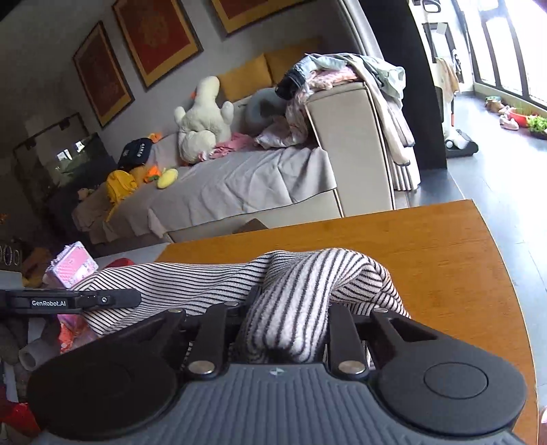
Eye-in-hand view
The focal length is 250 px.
Any idea how far pixel (430, 183) is from pixel (421, 191)?
1) 0.21 meters 2) 0.11 meters
=> 2
how far away is pixel (430, 183) from the camera in this shot
1) 1.26 meters 2) 0.15 meters 3) 0.30 meters 4) 0.61 meters
=> 1
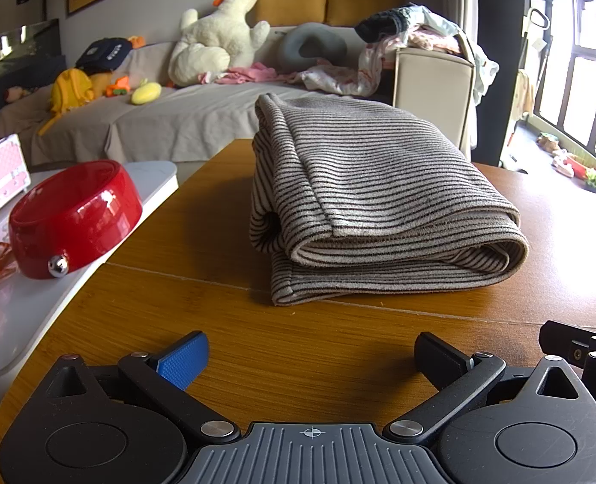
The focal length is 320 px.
Any idea how far pixel (551, 93) is from pixel (309, 87)?
1) 12.14 meters 2) 22.52 meters 3) 3.53 meters 4) 6.55 meters
=> 3
how far away is pixel (490, 223) from the camera in this shot
1) 0.18 meters 2) 0.27 meters
=> 1
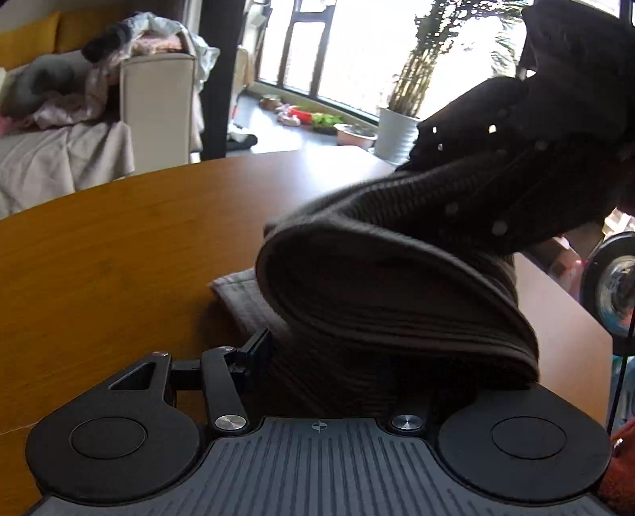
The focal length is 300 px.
Any idea how far pixel (222, 377) is from pixel (133, 248)?
1) 0.19 meters 2) 0.35 meters
=> 1
how far away is pixel (84, 364) from the camera in this shot
1) 0.02 meters 2) 0.13 meters 3) 0.07 meters 4) 0.03 meters
=> 2
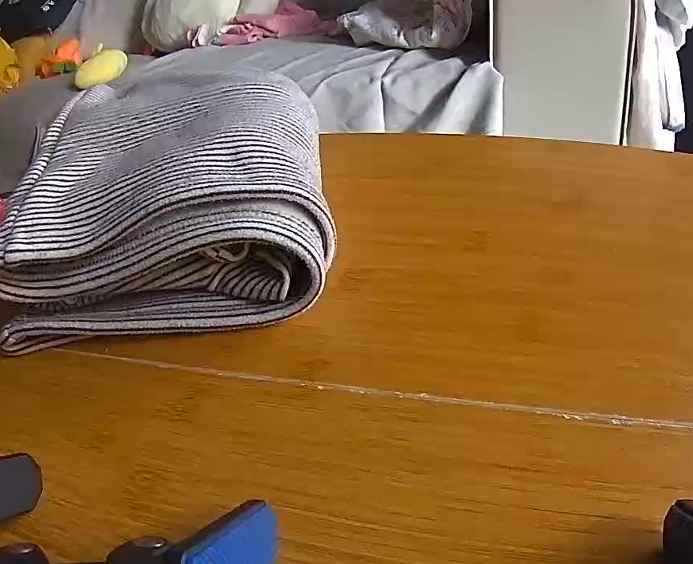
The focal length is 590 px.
Any idea how far pixel (507, 18) is from pixel (510, 494)?
1) 1.74 meters 2) 0.51 meters 3) 0.94 meters 4) 0.27 meters
=> 3
how far away is pixel (229, 152) from the camera in this shot
1) 0.15 meters 2) 0.25 meters
=> 2
